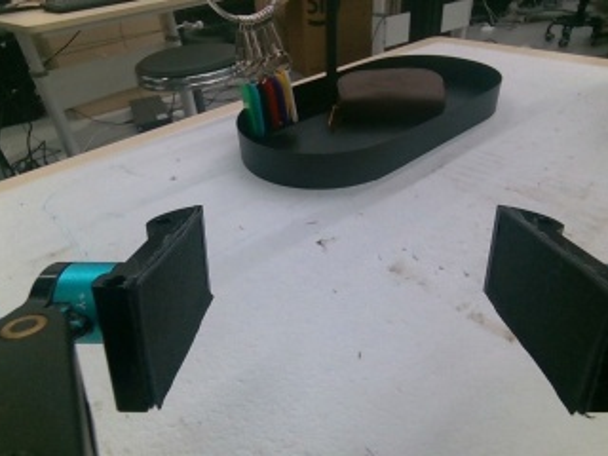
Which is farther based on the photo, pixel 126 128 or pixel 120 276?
pixel 126 128

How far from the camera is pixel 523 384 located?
17.4 centimetres

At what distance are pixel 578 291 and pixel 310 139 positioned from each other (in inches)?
12.96

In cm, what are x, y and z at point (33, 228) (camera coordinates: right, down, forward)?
(-19.5, 0.1, 29.9)

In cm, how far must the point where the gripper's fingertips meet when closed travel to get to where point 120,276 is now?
6.0

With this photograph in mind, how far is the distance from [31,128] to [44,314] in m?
2.53

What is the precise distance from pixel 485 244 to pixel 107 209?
0.878 feet

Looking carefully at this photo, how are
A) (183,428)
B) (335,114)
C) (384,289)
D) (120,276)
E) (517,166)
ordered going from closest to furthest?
1. (120,276)
2. (183,428)
3. (384,289)
4. (517,166)
5. (335,114)

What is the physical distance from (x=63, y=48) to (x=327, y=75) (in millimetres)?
1492

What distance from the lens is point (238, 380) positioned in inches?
7.30

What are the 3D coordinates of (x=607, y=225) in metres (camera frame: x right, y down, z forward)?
(0.193, -0.002, 0.257)

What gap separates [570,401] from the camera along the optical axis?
7.6 centimetres

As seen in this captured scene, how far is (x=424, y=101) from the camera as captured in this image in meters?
0.39

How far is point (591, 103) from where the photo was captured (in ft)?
1.36

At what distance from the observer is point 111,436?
16.9cm

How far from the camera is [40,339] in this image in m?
0.06

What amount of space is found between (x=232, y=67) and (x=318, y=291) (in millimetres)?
1043

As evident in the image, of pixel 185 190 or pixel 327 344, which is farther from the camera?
pixel 185 190

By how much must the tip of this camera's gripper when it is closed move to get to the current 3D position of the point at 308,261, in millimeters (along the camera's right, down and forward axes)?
(-9, 13, 136)

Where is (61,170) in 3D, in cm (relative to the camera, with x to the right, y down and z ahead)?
(-21.9, -5.2, 37.6)

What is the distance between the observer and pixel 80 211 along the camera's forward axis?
314mm

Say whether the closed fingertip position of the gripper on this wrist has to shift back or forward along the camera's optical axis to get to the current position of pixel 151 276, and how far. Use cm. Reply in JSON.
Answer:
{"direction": "back", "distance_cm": 3.8}

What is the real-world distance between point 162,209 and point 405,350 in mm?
204

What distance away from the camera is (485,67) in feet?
1.44

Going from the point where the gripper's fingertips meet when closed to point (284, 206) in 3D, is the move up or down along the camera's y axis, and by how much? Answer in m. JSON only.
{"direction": "up", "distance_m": 0.023}

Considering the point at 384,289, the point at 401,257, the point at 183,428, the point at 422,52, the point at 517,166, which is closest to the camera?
the point at 183,428

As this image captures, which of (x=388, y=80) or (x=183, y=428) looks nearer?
(x=183, y=428)
